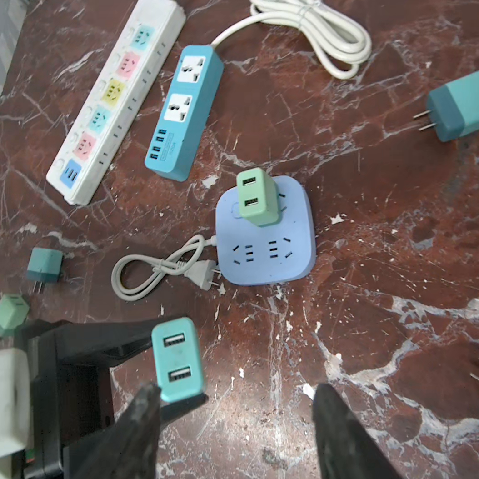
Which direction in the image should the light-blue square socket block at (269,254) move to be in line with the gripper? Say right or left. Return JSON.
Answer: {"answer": "left"}
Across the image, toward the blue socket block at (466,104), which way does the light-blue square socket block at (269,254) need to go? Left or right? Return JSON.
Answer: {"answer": "right"}
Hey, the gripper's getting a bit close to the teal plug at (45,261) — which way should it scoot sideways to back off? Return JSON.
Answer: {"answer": "right"}
